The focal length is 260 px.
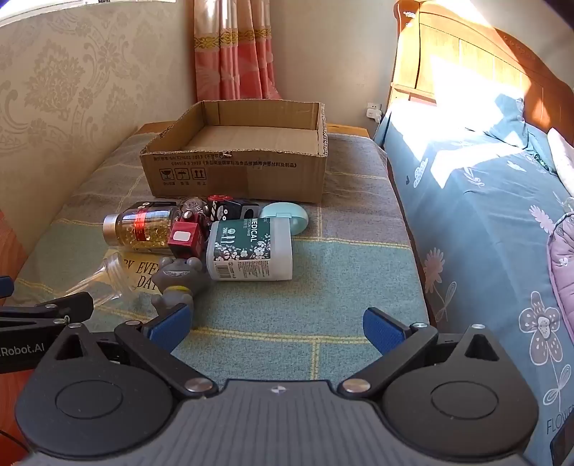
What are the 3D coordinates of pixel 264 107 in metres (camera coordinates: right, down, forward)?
(-0.026, -0.278, 0.487)

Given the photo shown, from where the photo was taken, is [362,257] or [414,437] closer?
[414,437]

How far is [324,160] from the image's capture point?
0.31 meters

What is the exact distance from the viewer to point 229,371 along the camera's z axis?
21.2 cm

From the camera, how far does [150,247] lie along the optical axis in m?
0.28

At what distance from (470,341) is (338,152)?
17.81 inches

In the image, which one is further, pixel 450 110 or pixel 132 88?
pixel 450 110

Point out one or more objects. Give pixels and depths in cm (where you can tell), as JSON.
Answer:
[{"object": "mint case", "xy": [289, 214]}, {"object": "capsule bottle", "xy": [144, 228], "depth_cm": 26.1}, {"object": "open cardboard box", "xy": [237, 176], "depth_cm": 33.3}, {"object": "red cube", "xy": [185, 238], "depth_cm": 25.5}]

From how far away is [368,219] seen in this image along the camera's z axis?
34.6cm

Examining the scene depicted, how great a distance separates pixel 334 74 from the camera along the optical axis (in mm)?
1274

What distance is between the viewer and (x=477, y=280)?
51.0cm

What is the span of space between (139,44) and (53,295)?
63.3cm

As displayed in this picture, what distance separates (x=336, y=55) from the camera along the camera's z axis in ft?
3.90

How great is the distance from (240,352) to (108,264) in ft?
0.51

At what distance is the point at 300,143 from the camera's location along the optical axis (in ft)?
1.52

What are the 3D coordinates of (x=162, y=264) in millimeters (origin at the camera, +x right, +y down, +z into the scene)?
(-114, 18, 245)

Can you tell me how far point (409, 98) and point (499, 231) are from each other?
0.99 metres

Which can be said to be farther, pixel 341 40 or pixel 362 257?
pixel 341 40
